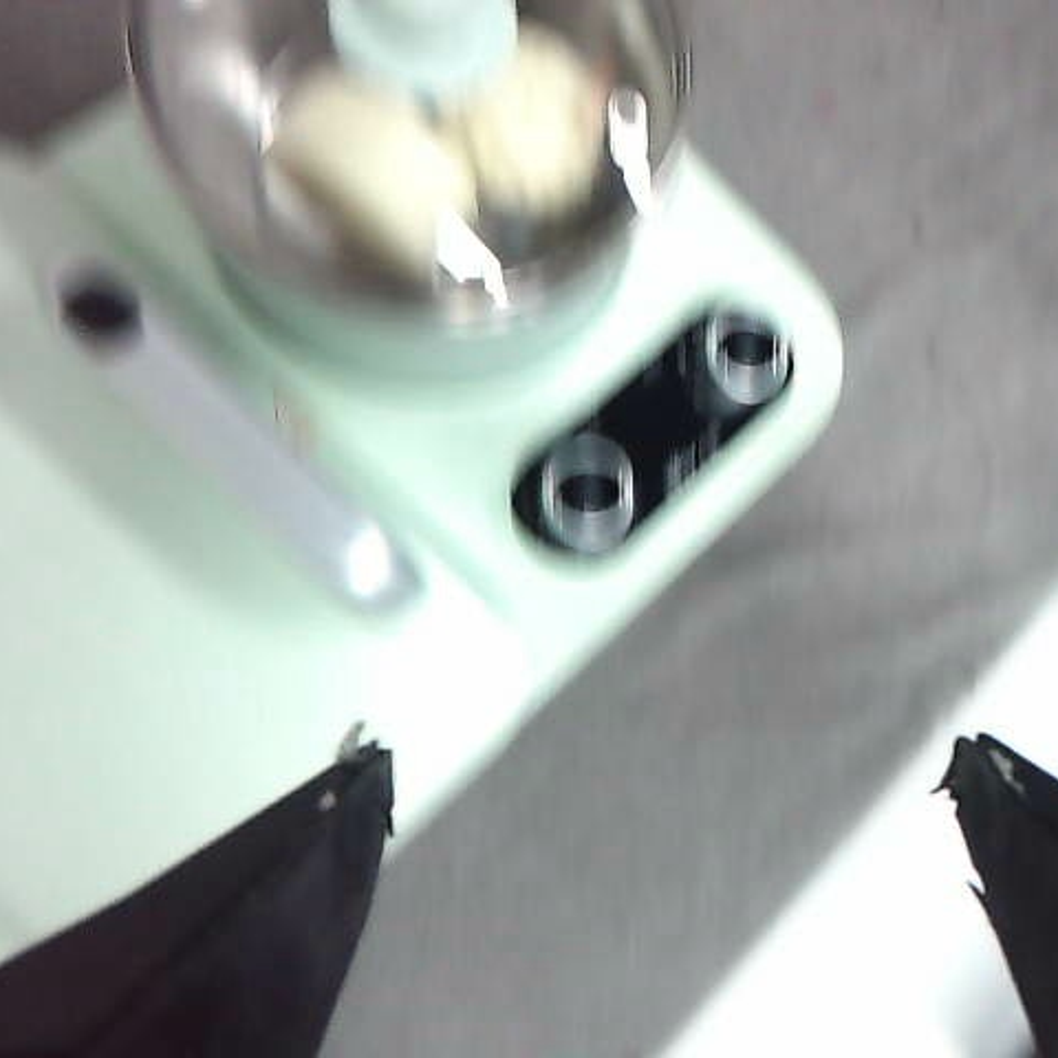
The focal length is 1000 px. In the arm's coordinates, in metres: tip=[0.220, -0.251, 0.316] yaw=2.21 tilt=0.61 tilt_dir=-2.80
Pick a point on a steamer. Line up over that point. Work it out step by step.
Steamer: pixel (408, 199)
Where the gripper would land: (536, 759)
Error right in the picture: about -0.050 m
Error up in the picture: about 0.161 m
Picture right, in the arm's axes = (cos(yaw), sin(yaw)) = (cos(2.21), sin(2.21)) = (-0.597, 0.803)
Picture up, in the arm's axes = (-sin(yaw), cos(yaw)) = (-0.803, -0.597)
Move = error right * picture right + error up * picture up = -0.050 * (-0.597, 0.803) + 0.161 * (-0.803, -0.597) = (-0.099, -0.136) m
New position = tip + move = (0.220, -0.251) + (-0.099, -0.136) = (0.121, -0.387) m
Distance to move = sqrt((-0.099)^2 + (-0.136)^2) = 0.168 m
Lined up before moving (within 0.02 m)? 0.168 >= 0.02, so no
